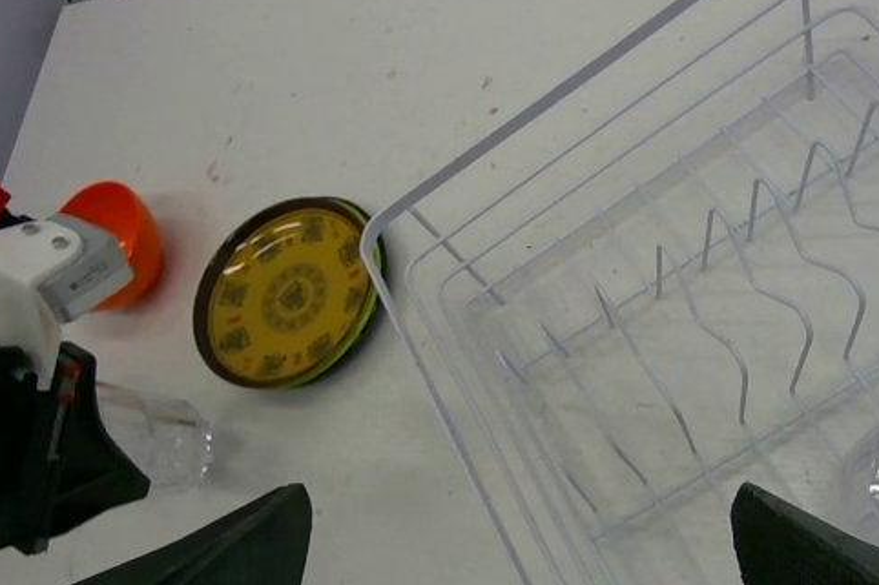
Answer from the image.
Moving straight along its axis, the tool tip reaches the level of the dish rack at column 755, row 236 after 26 cm.
The lateral move that lines the hand up with the dish rack is 14 cm to the right.
